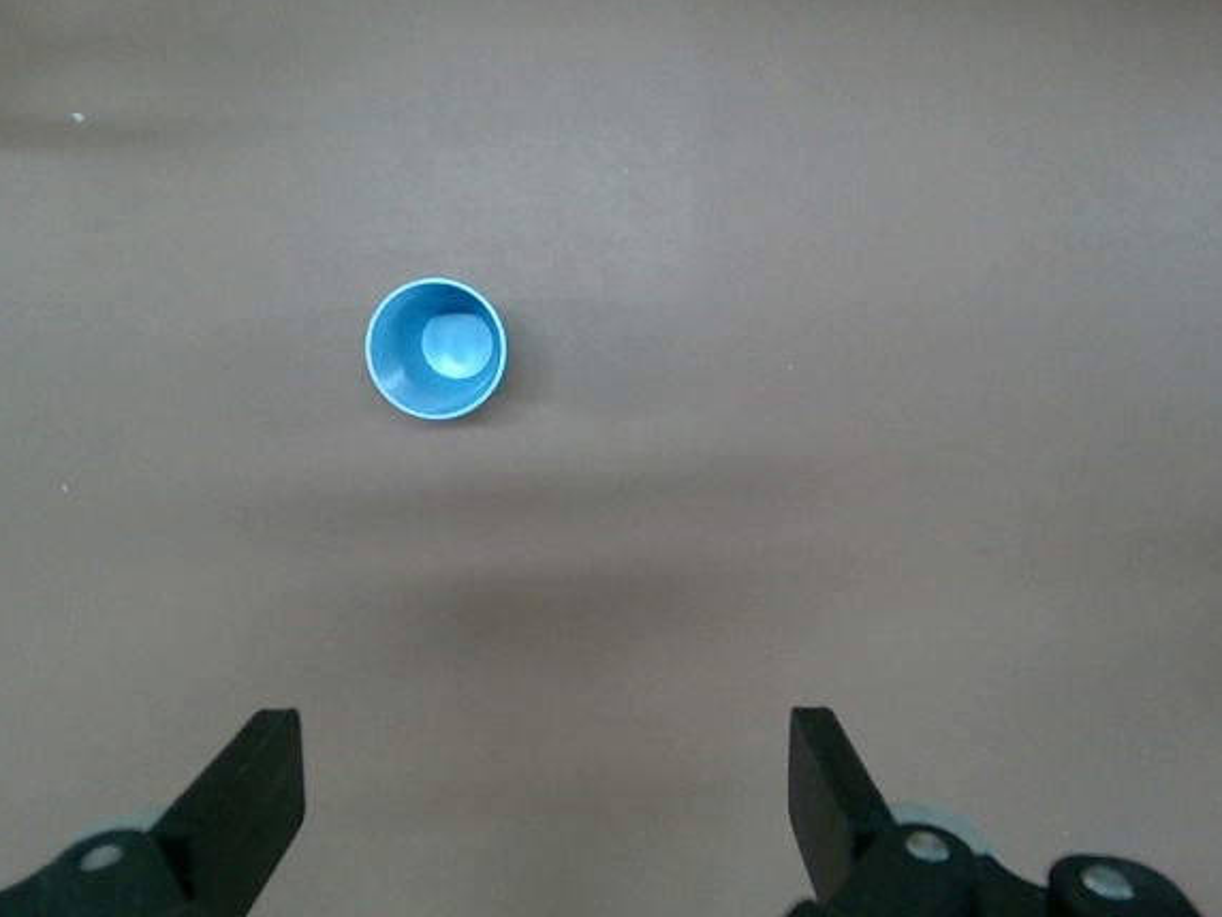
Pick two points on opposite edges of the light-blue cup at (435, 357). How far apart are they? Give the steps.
Real size: about 8.7 cm
Edges: (435, 278), (435, 420)
Apparent size = 420 - 278 = 142 px
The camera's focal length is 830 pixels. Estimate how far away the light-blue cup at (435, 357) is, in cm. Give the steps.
Distance = focal length * real size / apparent size = 830 * 8.7 / 142 = 50.9 cm
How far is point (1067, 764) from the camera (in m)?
0.634
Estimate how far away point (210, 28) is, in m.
0.526
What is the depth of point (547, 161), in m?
0.551
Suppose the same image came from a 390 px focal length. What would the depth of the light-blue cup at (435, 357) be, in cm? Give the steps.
Distance = focal length * real size / apparent size = 390 * 8.7 / 142 = 23.9 cm
